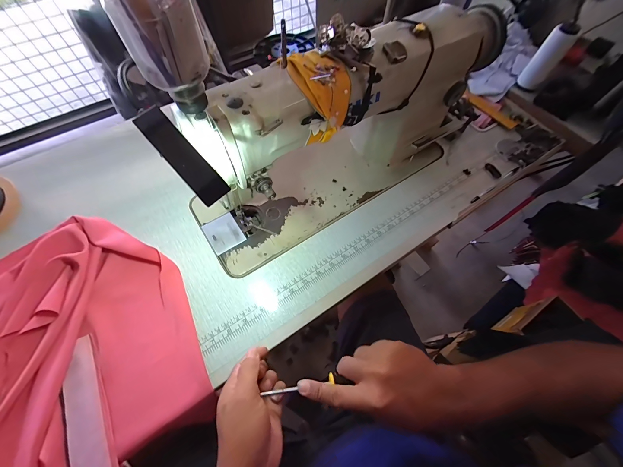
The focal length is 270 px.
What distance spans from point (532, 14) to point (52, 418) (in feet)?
3.773

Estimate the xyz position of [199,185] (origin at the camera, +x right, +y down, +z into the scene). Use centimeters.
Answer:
(-8.3, -3.6, 20.1)

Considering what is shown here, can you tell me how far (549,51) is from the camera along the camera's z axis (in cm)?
50.6

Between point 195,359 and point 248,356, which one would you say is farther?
point 195,359

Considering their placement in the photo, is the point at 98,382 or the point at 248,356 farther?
the point at 98,382

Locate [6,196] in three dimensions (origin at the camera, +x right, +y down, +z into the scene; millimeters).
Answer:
(-531, -64, 469)

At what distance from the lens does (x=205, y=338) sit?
379 millimetres

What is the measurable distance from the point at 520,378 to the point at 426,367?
92mm

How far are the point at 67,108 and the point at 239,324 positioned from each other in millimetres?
1710

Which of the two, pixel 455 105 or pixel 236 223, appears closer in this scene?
pixel 236 223

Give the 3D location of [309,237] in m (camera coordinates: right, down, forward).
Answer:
(-0.004, 0.006, 0.454)

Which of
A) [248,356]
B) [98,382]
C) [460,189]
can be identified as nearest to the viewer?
[248,356]

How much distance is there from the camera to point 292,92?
290mm

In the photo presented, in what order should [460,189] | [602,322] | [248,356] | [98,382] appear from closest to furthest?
[248,356]
[98,382]
[460,189]
[602,322]

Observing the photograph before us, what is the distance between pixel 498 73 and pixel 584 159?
0.252 metres

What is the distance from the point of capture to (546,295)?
70.3 cm

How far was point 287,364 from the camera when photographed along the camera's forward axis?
1010 mm

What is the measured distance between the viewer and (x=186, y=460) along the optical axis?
0.405m

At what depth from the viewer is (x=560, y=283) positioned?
0.661 meters

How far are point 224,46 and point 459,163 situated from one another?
5.116ft

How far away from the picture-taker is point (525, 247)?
2.611ft

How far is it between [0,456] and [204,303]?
265 mm

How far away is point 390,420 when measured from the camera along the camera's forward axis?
0.262 m
